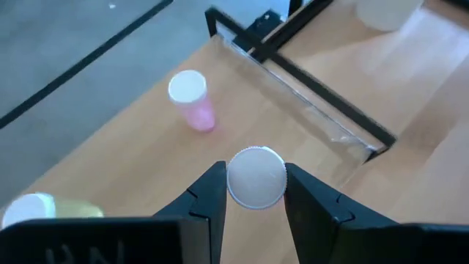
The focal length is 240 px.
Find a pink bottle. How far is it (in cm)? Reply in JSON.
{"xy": [187, 94], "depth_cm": 16.4}
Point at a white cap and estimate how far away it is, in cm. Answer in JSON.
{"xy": [256, 171], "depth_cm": 10.2}
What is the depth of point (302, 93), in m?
0.24
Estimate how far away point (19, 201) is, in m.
0.14
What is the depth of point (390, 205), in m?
0.32
